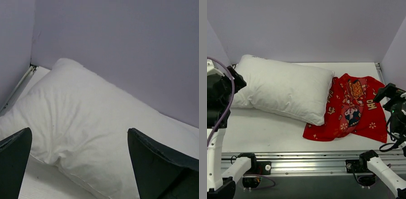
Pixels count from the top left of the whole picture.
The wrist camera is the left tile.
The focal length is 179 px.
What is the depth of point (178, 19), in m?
0.552
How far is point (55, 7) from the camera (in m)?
0.609
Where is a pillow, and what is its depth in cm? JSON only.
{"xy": [92, 122], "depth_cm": 45.3}
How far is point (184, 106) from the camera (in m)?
0.811
